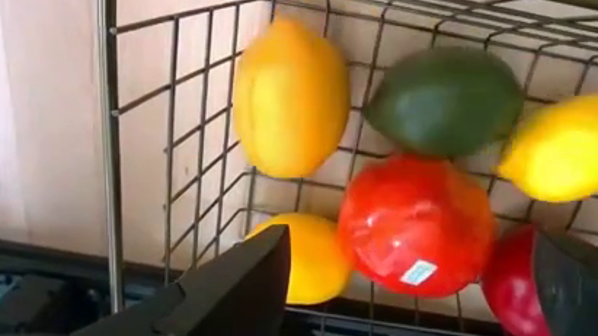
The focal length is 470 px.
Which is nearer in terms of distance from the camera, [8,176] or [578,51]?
[578,51]

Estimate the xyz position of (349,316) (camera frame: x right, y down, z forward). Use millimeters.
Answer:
(33, 96, 302)

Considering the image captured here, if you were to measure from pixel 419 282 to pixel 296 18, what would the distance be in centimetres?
15.0

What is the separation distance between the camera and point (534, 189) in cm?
22.5

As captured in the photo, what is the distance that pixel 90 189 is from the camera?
30.5cm

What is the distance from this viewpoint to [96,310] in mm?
314

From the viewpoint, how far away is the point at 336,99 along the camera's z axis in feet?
0.721

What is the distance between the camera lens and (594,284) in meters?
0.075

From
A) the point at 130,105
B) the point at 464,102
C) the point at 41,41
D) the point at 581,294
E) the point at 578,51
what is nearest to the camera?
the point at 581,294

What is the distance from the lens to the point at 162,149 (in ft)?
0.946

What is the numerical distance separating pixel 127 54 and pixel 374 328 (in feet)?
0.723

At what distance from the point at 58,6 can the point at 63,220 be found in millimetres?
133

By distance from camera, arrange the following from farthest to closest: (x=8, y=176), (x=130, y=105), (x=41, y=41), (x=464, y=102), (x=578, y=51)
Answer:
(x=8, y=176)
(x=41, y=41)
(x=578, y=51)
(x=464, y=102)
(x=130, y=105)

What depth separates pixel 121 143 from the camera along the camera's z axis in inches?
11.37

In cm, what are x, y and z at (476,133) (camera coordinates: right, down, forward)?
(8.3, -1.6, 21.2)

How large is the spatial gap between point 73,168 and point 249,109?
0.468ft

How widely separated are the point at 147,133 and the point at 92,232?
0.083 metres

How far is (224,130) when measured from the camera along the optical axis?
279 mm

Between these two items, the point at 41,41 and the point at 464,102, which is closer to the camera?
the point at 464,102

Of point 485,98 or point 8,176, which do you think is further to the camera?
point 8,176

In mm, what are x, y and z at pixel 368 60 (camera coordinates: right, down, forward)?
(38, -58, 251)

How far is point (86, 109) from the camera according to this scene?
0.924 ft
